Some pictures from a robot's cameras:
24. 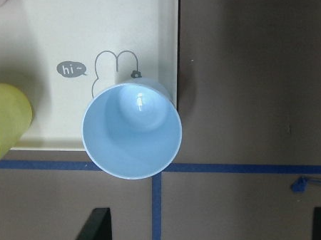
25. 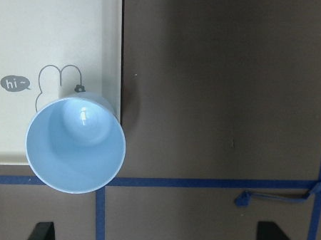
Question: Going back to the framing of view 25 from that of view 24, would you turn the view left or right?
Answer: right

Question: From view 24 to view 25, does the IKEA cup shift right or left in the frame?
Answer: left

